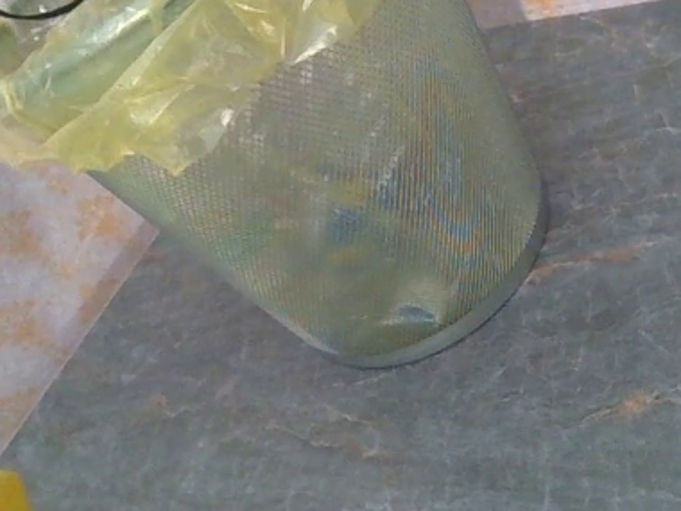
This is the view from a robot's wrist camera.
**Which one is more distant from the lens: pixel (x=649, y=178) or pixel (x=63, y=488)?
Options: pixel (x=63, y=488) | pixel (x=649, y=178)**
pixel (x=63, y=488)

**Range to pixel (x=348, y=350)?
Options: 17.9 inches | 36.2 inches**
17.9 inches

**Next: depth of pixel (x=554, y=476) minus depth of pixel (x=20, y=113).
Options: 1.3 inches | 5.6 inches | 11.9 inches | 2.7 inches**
2.7 inches

